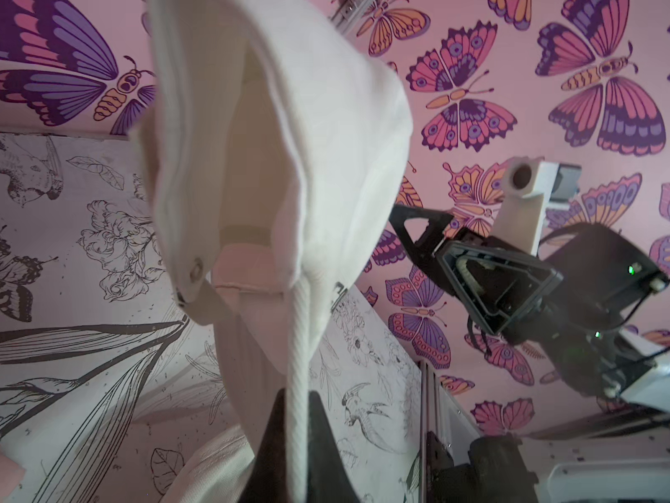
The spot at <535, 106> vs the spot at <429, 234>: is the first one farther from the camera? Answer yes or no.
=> Yes
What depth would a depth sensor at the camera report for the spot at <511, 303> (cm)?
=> 24.6cm
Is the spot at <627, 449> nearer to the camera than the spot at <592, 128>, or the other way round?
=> The spot at <627, 449>
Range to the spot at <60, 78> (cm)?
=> 30.1cm
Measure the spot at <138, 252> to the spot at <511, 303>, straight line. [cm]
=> 39.1cm
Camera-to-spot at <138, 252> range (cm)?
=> 32.0cm
